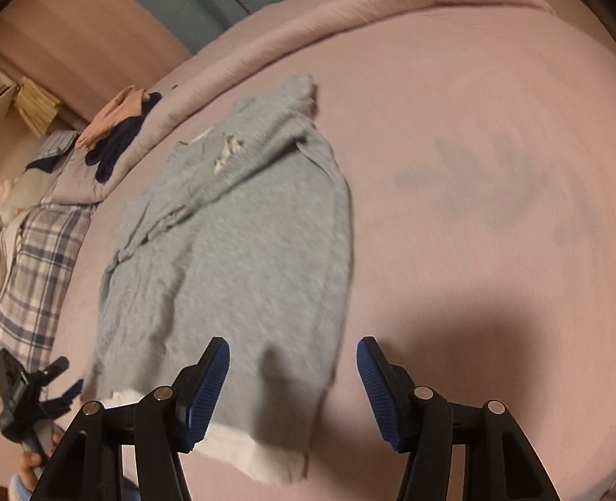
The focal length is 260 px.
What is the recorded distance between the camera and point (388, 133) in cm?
19.3

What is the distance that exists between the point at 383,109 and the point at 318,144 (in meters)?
0.070

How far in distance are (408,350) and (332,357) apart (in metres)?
0.042

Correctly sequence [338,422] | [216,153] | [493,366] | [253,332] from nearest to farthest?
1. [493,366]
2. [338,422]
3. [253,332]
4. [216,153]

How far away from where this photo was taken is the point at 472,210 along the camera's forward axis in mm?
136

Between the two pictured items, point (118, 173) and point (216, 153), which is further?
point (118, 173)

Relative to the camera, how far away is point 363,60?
0.911 feet

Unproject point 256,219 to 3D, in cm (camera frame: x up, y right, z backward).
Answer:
(2.6, -4.2, -21.2)

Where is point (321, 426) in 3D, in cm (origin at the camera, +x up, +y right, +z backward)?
(-9.4, 0.9, -11.8)

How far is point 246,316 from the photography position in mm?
175

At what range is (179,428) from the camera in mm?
57

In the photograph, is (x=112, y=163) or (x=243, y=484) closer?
(x=243, y=484)

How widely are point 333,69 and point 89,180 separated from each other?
2.930ft

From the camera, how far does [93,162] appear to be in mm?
587

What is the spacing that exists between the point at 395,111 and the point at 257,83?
32.6 cm

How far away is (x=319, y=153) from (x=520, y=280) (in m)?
0.178

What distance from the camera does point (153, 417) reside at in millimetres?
55

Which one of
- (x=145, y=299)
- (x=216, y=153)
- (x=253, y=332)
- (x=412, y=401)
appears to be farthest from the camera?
(x=216, y=153)

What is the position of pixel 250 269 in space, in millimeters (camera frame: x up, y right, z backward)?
(-14, -43, -193)

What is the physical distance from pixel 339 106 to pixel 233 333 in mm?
237

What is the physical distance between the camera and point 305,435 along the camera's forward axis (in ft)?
0.386

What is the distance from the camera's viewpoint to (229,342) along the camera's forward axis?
0.171 metres

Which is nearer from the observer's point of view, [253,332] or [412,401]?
[412,401]
